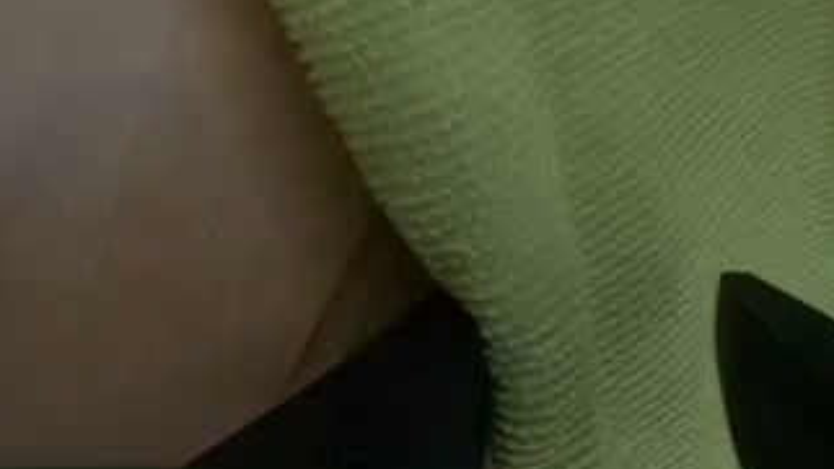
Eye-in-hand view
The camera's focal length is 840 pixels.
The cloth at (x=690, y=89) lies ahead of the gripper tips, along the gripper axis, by 0.032 m.
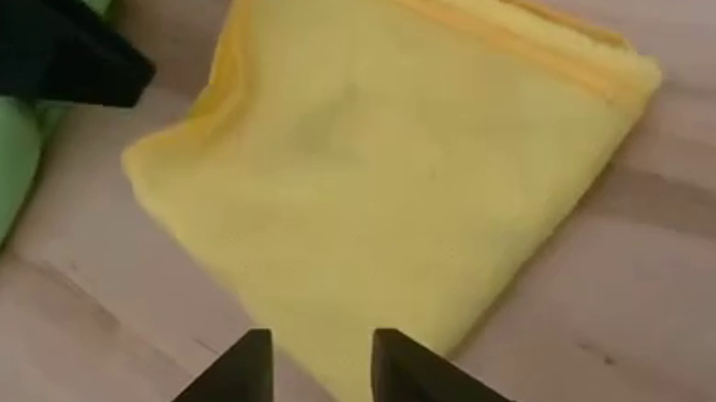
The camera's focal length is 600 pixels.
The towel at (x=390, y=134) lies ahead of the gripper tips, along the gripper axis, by 0.136 m.
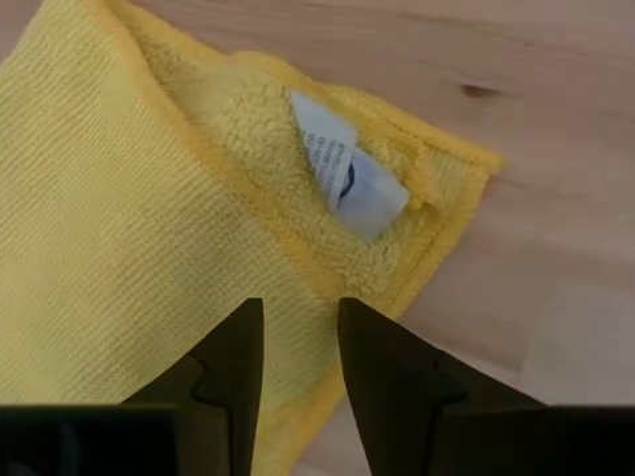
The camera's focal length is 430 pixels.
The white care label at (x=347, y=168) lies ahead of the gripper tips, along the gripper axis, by 0.015 m.
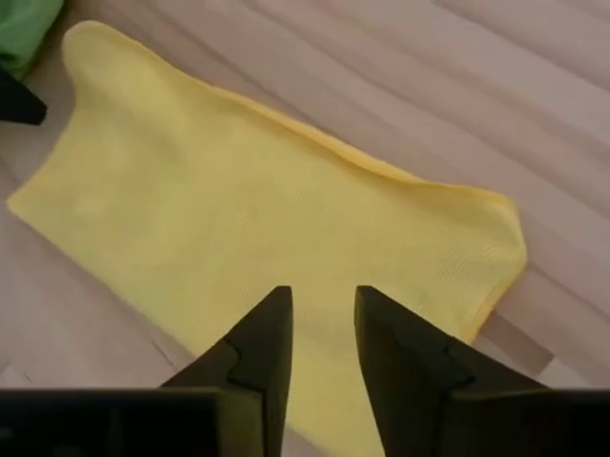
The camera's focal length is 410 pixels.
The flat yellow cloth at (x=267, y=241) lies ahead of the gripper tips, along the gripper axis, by 0.125 m.
